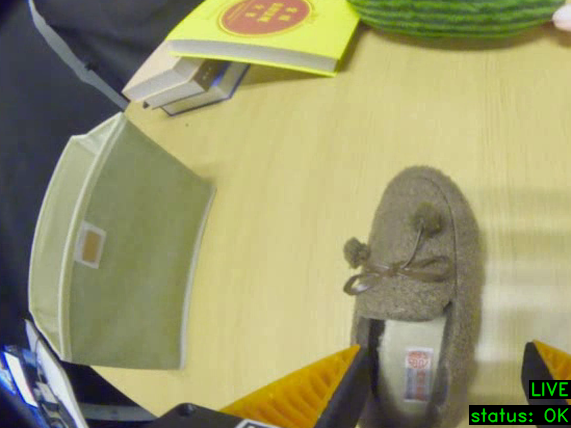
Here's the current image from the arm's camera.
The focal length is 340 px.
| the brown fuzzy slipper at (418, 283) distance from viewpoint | 7.4 inches. |
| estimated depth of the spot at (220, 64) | 20.0 inches. |
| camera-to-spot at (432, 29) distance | 12.8 inches. |
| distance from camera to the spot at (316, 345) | 10.8 inches. |
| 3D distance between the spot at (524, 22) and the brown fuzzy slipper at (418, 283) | 14.3 inches. |
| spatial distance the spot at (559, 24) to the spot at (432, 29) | 6.5 inches. |
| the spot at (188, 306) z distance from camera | 15.2 inches. |
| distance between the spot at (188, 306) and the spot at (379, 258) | 10.7 inches. |
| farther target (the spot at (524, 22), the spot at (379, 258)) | The spot at (524, 22). |
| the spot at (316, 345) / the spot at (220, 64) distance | 19.4 inches. |
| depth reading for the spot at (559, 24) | 9.5 inches. |
